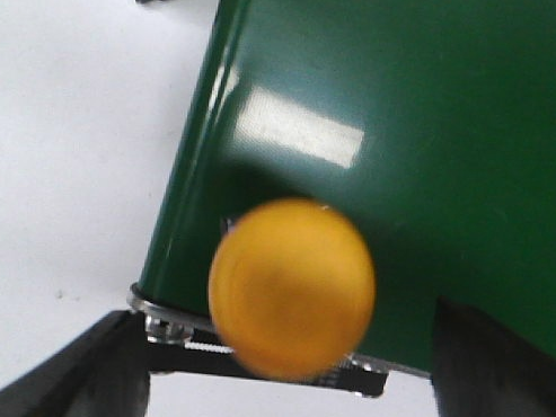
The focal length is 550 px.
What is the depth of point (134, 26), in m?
0.24
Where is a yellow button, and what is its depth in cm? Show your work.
Pixel: (292, 286)
Endpoints: (224, 339), (360, 235)
Apparent span = √((360 − 224)² + (339 − 235)²) = 171 px
True span ≈ 4.6 cm
Distance from the camera = focal length × true span ÷ apparent span = 550 × 4.6 ÷ 171 = 14.8 cm
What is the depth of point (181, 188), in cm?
19.3
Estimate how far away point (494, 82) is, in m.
0.20
